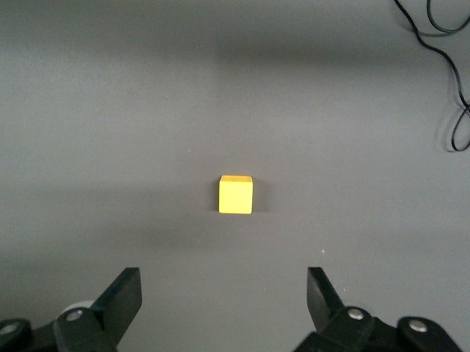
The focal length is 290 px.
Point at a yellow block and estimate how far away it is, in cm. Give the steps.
Location: (236, 188)
Opposite edges: (219, 194), (252, 194)
Apparent size = 252 − 219 = 33 px
True size ≈ 5.0 cm
Depth = focal length × true size / apparent size = 290 × 5.0 / 33 = 43.9 cm
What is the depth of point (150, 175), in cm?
47.8
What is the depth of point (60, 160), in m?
0.473
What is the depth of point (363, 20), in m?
0.433
